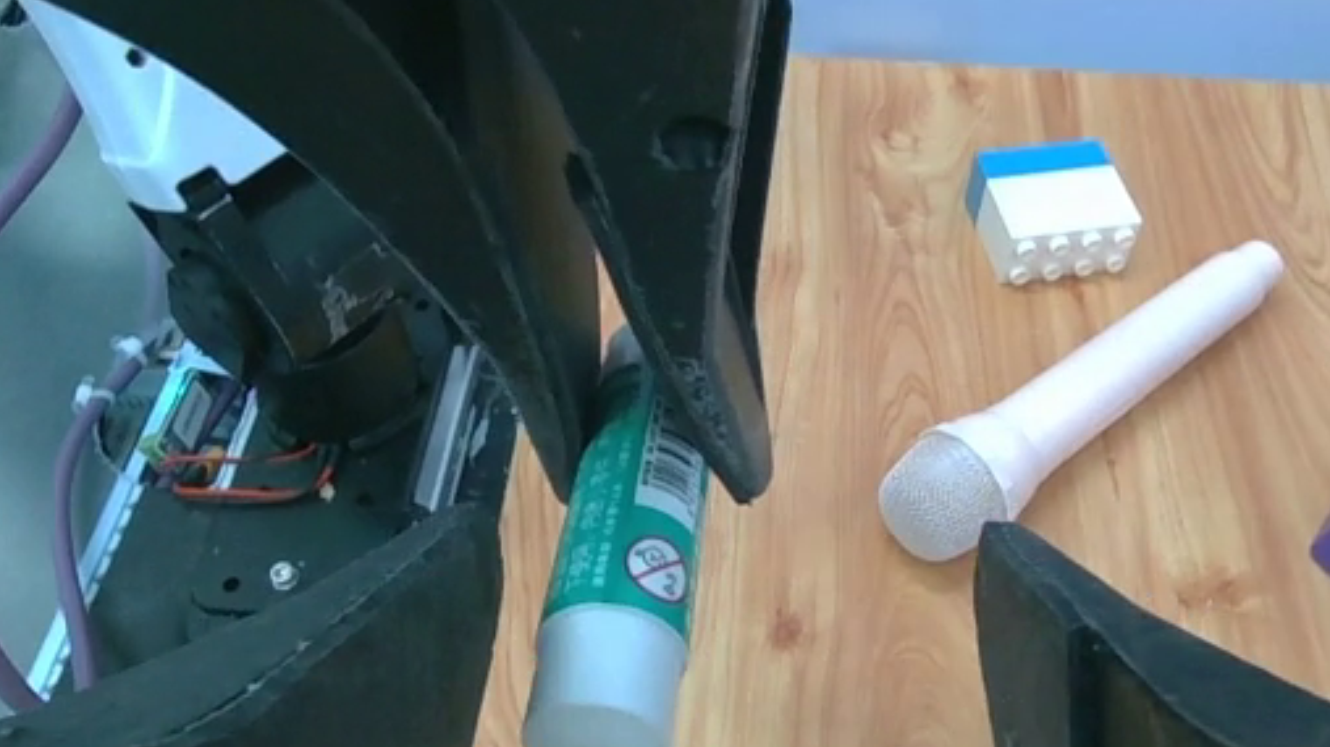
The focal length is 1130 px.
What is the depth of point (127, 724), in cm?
7.9
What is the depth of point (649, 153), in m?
0.113
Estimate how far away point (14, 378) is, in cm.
47.6
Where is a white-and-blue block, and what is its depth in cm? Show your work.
Pixel: (1047, 197)
Edges: (974, 221), (1130, 202)
Apparent size = sqrt((1130 - 974)**2 + (221 - 202)**2) = 157 px
Physical size ~ 7.2 cm
Depth = focal length * physical size / apparent size = 1130 * 7.2 / 157 = 51.8 cm
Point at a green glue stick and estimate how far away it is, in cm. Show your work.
Pixel: (623, 577)
Edges: (559, 548), (696, 573)
Apparent size = sqrt((696 - 559)**2 + (573 - 548)**2) = 139 px
Physical size ~ 1.8 cm
Depth = focal length * physical size / apparent size = 1130 * 1.8 / 139 = 14.6 cm
